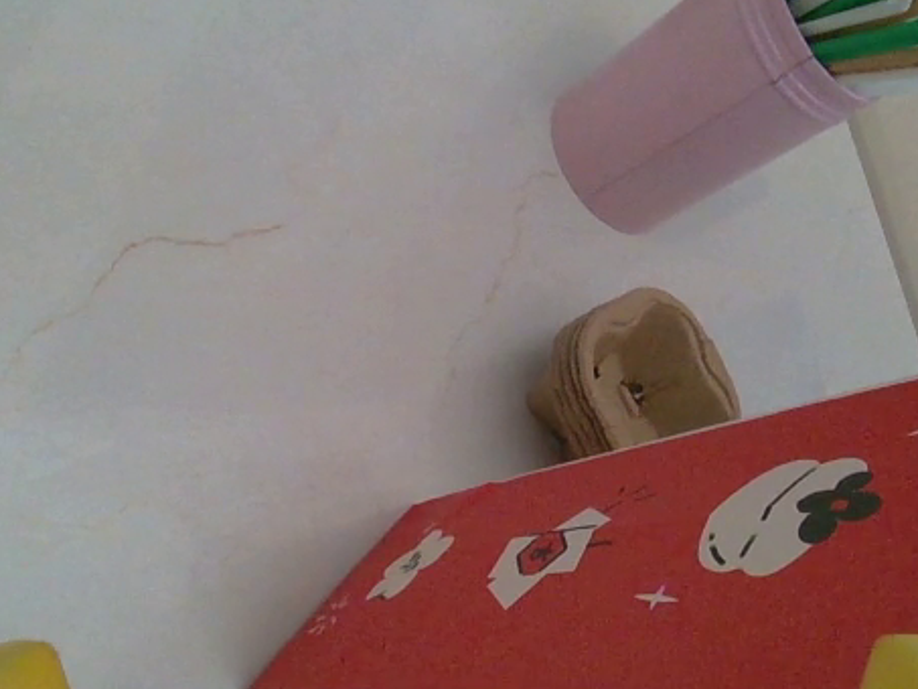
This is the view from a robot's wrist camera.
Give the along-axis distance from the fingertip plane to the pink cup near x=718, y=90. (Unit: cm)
36.3 cm
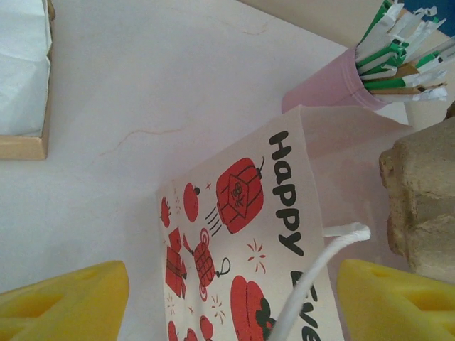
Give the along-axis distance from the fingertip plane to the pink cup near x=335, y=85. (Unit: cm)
35.5 cm
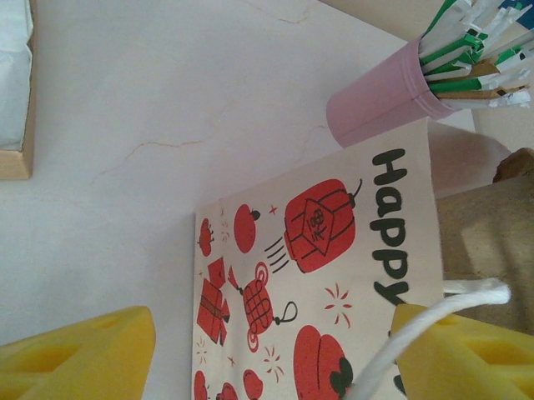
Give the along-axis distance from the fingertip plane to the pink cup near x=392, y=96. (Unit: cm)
34.2 cm
